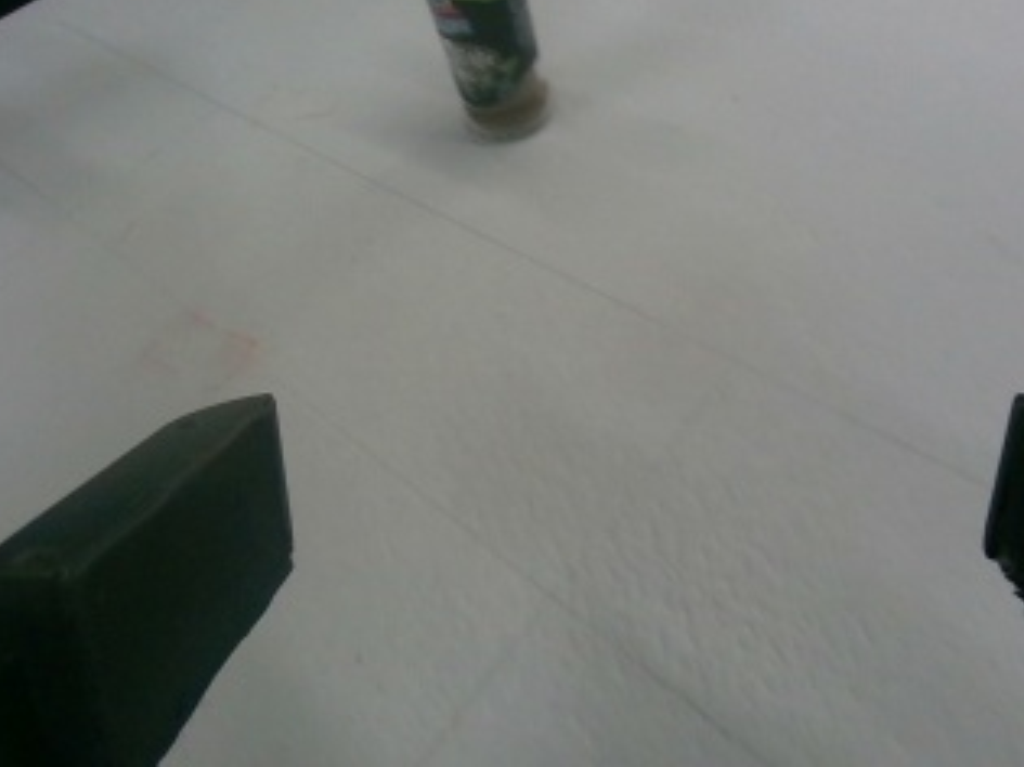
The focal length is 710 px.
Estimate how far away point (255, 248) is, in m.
0.29
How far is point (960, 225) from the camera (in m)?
0.24
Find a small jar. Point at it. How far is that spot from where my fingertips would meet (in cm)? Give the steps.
Where the fingertips would meet: at (627, 417), depth: about 11.2 cm
Small jar: at (482, 21), depth: about 26.1 cm
Forward = object depth - fingertip depth = 26.1 - 11.2 = 14.9 cm
Right of the fingertips: about -4.2 cm
Down from the fingertips: about -13.8 cm
Straight-line distance = sqrt(forward^2 + right^2 + down^2) = sqrt(14.9^2 + (-4.2)^2 + (-13.8)^2) = 20.7 cm
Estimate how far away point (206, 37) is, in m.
0.41
